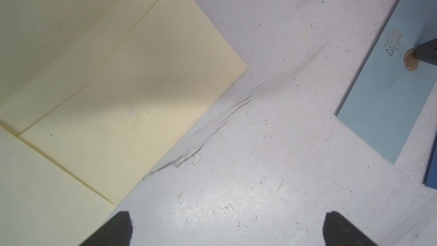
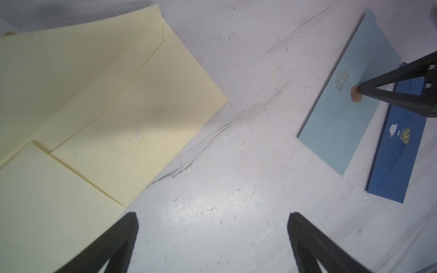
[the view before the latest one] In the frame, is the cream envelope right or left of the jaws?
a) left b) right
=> a)
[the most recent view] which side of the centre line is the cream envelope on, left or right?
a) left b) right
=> a)
